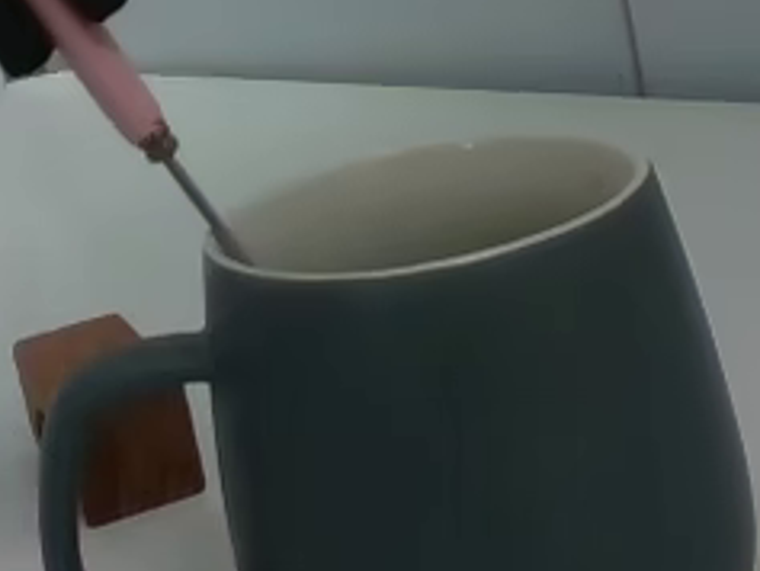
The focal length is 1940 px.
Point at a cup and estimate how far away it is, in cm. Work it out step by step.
Position in the image: (485, 460)
Opposite edges: (44, 526), (734, 411)
Size in the image = sqrt((734 - 44)**2 + (526 - 411)**2) = 700 px
Actual size ~ 12.0 cm
Depth = focal length * actual size / size in the image = 1940 * 12.0 / 700 = 33.3 cm
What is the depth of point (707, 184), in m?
0.612
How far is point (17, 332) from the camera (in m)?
0.613
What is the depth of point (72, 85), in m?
1.002
